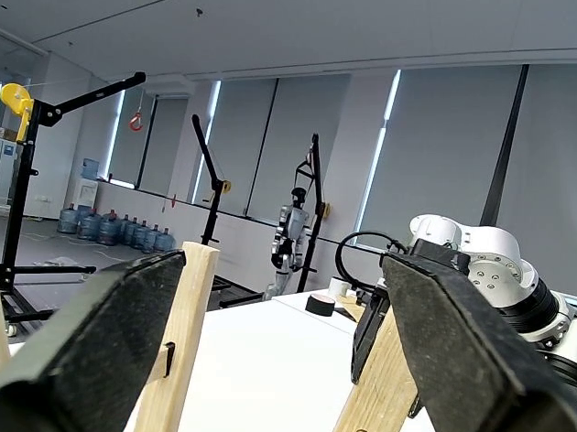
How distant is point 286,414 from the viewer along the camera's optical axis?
373 mm

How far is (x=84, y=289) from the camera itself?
0.06 meters

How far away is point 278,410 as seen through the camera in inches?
14.88

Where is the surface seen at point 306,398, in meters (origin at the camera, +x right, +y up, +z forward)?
(0.028, -0.286, 0.417)

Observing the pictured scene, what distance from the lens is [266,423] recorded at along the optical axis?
1.140 ft

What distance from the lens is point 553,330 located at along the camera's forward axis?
28.4cm

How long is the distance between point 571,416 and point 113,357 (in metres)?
0.08

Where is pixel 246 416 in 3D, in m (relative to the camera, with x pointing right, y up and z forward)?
(-0.055, -0.265, 0.349)

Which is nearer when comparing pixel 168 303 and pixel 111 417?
pixel 111 417

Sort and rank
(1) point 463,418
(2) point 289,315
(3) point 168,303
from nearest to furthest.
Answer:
(1) point 463,418, (3) point 168,303, (2) point 289,315

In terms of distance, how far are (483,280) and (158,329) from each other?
0.991 ft

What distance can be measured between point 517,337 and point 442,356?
1.6 cm

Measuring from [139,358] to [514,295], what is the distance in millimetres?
332

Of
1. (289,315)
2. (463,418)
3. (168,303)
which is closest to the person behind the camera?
(463,418)

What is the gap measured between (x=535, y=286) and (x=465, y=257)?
13.9 cm

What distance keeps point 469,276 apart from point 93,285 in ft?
1.03

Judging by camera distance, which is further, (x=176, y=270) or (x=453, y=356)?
(x=176, y=270)

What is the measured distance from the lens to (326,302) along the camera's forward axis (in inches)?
32.12

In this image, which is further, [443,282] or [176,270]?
[176,270]

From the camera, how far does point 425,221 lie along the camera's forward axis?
0.28m

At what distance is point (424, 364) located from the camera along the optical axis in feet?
0.23

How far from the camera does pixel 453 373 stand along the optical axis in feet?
0.19

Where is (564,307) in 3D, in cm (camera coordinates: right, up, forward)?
(30.3, -10.1, 29.4)
